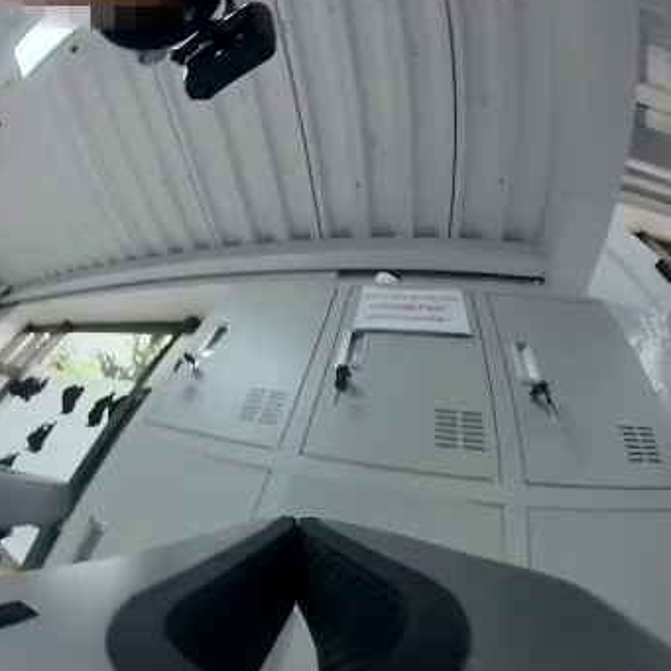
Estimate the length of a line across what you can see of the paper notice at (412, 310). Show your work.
Real span: about 21.9 cm
Opposite edges: (357, 308), (467, 313)
Apparent span = sqrt((467 - 357)^2 + (313 - 308)^2) = 110 px
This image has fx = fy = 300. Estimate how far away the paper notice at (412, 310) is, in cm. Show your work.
Distance from the camera = focal length * real span / apparent span = 300 * 21.9 / 110 = 59.7 cm
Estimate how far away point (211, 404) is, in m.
0.486
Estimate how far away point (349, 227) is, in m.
1.576
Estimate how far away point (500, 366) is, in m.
0.427
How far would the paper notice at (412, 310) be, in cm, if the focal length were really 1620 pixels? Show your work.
Distance from the camera = focal length * real span / apparent span = 1620 * 21.9 / 110 = 322.5 cm
